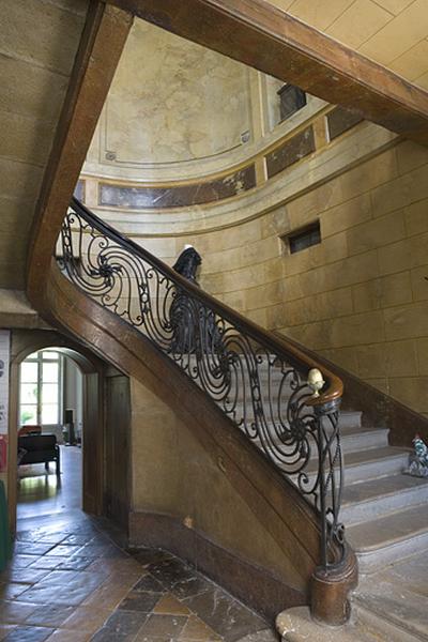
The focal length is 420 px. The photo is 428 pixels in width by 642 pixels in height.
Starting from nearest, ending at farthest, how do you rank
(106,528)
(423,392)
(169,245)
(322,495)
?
(322,495) < (423,392) < (106,528) < (169,245)

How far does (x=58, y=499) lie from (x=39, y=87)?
5591mm

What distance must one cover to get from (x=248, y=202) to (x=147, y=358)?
2839 mm

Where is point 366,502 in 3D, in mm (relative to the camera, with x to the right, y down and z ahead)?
(897, 1067, 2443)

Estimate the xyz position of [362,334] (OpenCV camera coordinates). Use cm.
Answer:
(138, 12, 386)

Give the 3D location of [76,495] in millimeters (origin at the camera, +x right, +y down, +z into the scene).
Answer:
(-1994, 2537, 6023)

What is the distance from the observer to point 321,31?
7.13ft

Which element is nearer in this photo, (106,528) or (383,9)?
(383,9)

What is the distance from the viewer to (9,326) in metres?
4.22

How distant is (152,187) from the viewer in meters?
6.25

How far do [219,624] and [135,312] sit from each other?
4.08 metres

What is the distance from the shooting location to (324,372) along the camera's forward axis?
2154mm

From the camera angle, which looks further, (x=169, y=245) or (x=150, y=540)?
(x=169, y=245)

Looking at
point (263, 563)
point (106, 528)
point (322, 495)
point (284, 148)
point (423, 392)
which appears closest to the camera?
point (322, 495)

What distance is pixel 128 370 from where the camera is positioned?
3.79 m

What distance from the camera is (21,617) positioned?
2.58m

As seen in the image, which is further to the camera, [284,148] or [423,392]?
[284,148]

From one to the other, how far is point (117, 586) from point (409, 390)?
2.67 meters

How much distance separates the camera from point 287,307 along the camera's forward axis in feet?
15.8

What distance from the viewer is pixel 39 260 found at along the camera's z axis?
269cm

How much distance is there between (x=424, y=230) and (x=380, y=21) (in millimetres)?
1654

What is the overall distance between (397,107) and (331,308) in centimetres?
203

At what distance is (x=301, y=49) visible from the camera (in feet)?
6.85
